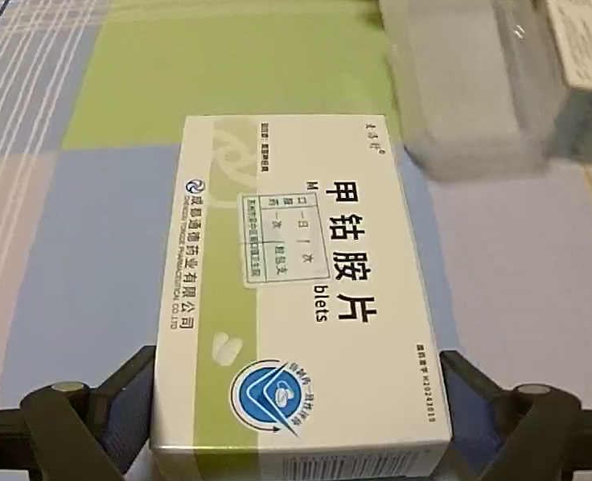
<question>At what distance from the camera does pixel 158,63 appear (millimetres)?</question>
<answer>268 millimetres.</answer>
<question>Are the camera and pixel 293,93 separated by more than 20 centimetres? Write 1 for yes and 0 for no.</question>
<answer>1</answer>
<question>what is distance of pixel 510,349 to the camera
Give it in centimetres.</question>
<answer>18.2 centimetres.</answer>
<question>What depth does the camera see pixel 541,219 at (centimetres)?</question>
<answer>21.1 centimetres.</answer>
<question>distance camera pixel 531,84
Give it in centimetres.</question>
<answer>22.8 centimetres.</answer>
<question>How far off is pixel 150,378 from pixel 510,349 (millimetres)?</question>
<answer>112 millimetres.</answer>
